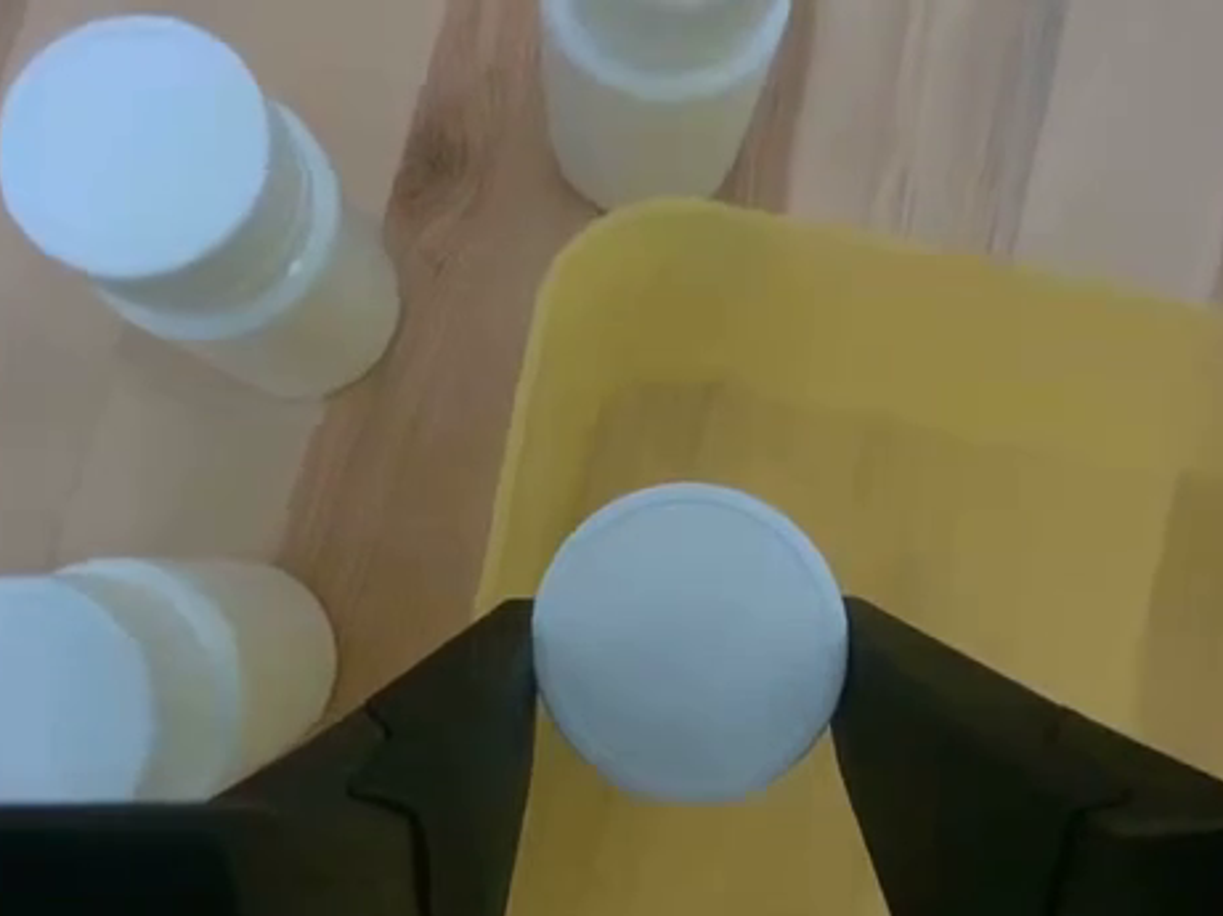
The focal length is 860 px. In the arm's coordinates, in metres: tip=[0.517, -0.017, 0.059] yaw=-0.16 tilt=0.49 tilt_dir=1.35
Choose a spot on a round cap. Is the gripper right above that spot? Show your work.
Round cap: at (688, 611)
Going straight down, the gripper lands at: (682, 628)
Gap right in the image ≈ -0.001 m
Gap up in the image ≈ 0.002 m
Image right, in the arm's axes = (cos(yaw), sin(yaw)) = (cos(-0.16), sin(-0.16)) = (0.987, -0.159)
Image up, in the arm's axes = (-sin(yaw), cos(yaw)) = (0.159, 0.987)
Move = gap right × image right + gap up × image up = -0.001 × (0.987, -0.159) + 0.002 × (0.159, 0.987) = (-0.001, 0.002) m
Goal = tip + move = (0.517, -0.017) + (-0.001, 0.002) = (0.516, -0.015) m
Distance to move = √((-0.001)² + 0.002²) = 0.002 m
Lined up (within 0.02 m)? 0.002 < 0.02, so yes
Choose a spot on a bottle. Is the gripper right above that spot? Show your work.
Bottle: at (163, 173)
Going straight down, the gripper lands at: (682, 628)
Gap right in the image ≈ -0.066 m
Gap up in the image ≈ 0.056 m
Image right, in the arm's axes = (cos(yaw), sin(yaw)) = (cos(-0.16), sin(-0.16)) = (0.987, -0.159)
Image up, in the arm's axes = (-sin(yaw), cos(yaw)) = (0.159, 0.987)
Move = gap right × image right + gap up × image up = -0.066 × (0.987, -0.159) + 0.056 × (0.159, 0.987) = (-0.056, 0.066) m
Goal = tip + move = (0.517, -0.017) + (-0.056, 0.066) = (0.461, 0.049) m
Distance to move = √((-0.056)² + 0.066²) = 0.087 m
Lined up (within 0.02 m)? 0.087 ≥ 0.02, so no
